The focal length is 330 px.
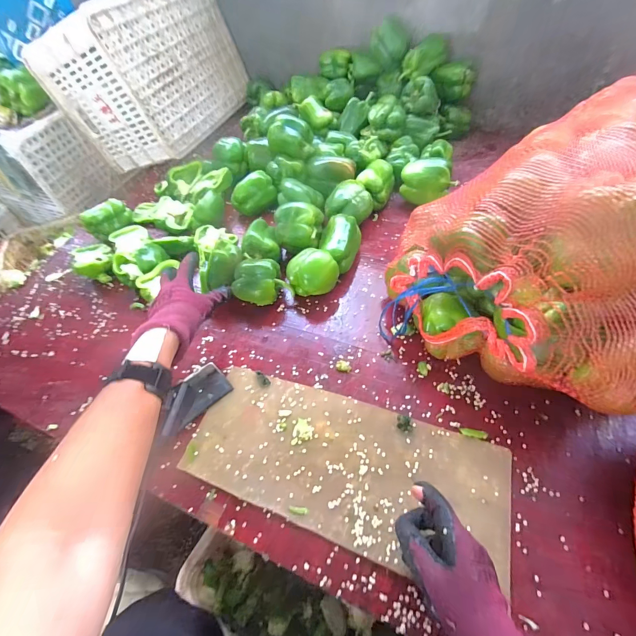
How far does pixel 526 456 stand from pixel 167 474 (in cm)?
49.5

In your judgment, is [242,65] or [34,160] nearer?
[34,160]

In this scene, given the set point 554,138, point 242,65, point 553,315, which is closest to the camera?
point 553,315

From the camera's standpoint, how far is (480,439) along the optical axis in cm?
46.2

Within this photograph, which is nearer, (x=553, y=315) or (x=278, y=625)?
(x=553, y=315)

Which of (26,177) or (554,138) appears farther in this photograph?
(26,177)

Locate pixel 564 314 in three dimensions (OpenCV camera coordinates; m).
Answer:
(0.265, -0.004, 0.354)

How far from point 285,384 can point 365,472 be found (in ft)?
0.57

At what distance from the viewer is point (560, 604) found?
0.36 metres

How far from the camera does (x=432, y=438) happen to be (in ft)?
1.53

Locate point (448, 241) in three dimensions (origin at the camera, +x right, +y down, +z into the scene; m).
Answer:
(0.172, -0.101, 0.434)

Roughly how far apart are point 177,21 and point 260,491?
110.8 cm

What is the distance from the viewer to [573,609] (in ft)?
1.16

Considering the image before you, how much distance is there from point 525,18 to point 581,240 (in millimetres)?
774

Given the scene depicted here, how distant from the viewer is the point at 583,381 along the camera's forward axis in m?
0.37

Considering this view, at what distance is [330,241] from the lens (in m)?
0.63

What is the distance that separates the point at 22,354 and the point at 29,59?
0.69 m

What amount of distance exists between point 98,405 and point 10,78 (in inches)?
36.59

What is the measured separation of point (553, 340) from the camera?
0.37 m

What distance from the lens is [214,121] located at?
971 mm

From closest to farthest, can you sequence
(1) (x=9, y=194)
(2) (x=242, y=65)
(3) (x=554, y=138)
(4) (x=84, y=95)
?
1. (3) (x=554, y=138)
2. (4) (x=84, y=95)
3. (1) (x=9, y=194)
4. (2) (x=242, y=65)

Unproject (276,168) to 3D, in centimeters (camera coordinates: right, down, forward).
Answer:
(-9.6, -34.6, 75.9)

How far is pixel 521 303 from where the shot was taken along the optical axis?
0.38 metres
